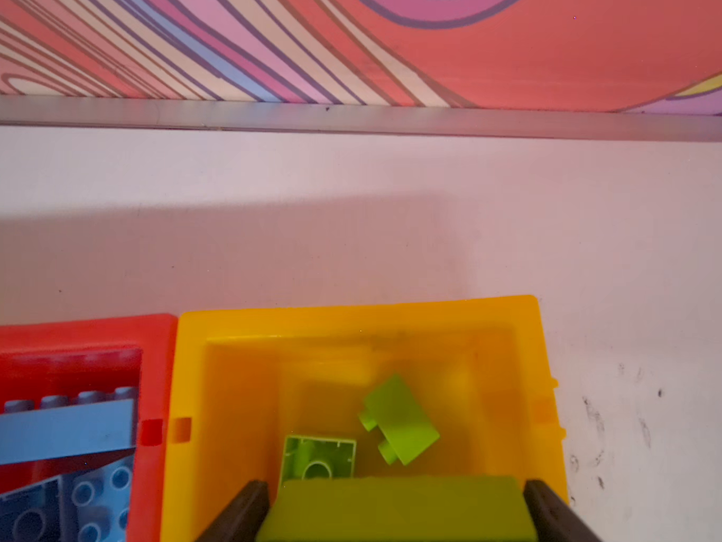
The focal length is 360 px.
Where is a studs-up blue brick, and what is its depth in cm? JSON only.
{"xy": [91, 425], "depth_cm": 14.7}
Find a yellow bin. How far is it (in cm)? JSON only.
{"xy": [239, 350], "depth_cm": 13.4}
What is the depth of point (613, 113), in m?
0.252
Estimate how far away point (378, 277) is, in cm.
20.6
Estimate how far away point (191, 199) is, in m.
0.218
